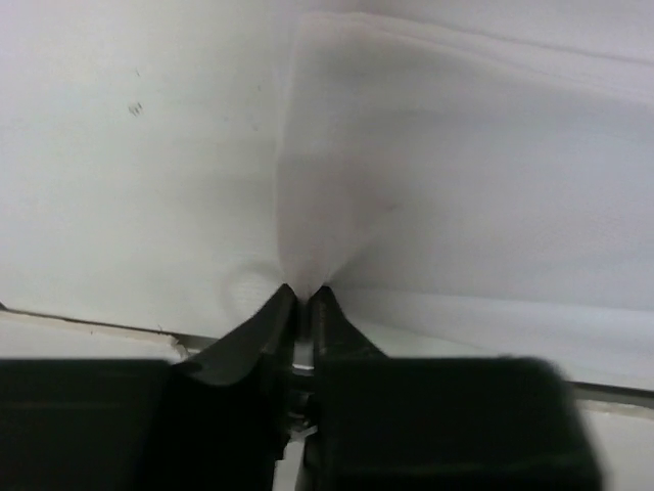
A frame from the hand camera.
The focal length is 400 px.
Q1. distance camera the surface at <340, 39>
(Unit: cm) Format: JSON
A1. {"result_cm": 9.4}

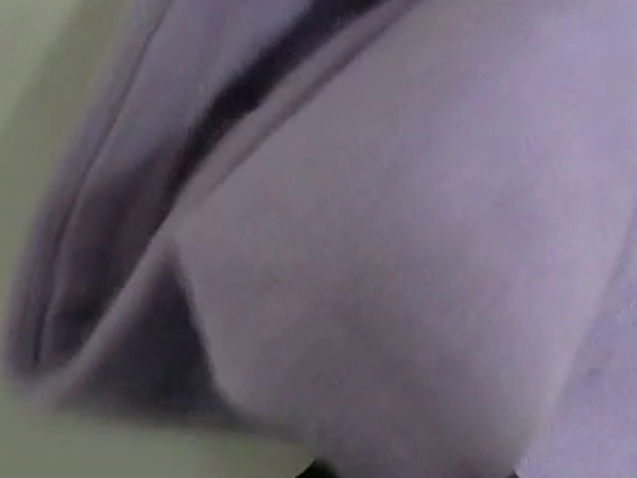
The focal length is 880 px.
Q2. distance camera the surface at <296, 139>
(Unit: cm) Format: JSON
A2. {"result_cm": 11.2}

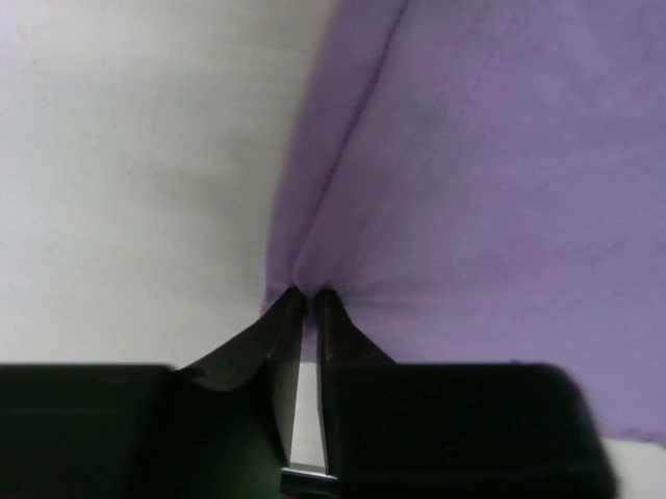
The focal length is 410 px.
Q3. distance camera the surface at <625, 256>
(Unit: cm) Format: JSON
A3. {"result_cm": 12.7}

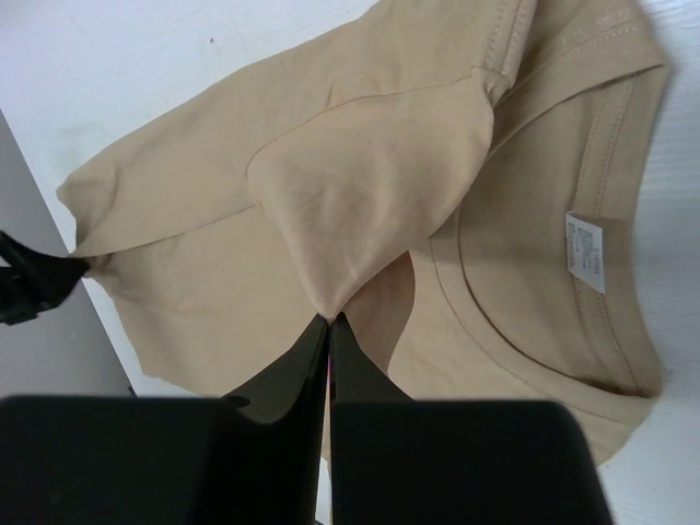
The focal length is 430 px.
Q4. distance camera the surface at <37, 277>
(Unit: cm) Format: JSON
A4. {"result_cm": 48.3}

